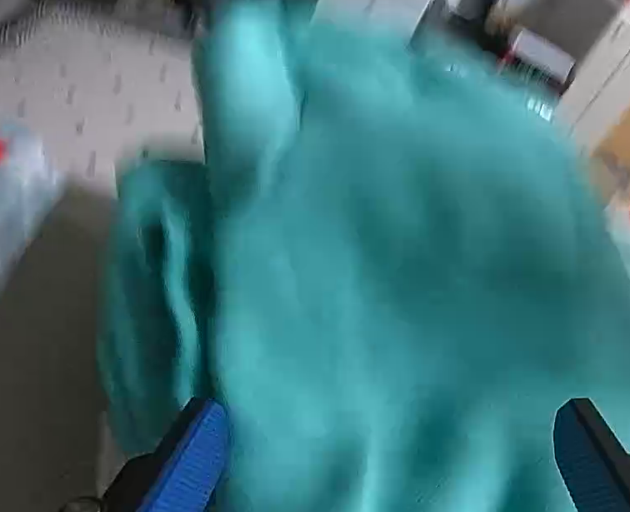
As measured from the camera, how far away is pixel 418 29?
1429 millimetres

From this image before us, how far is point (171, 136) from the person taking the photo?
1.147m

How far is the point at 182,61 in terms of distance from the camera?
1392 mm

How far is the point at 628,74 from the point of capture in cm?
136.3

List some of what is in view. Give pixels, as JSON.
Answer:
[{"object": "cluttered table", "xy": [7, 172]}]

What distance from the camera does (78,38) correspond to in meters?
1.282
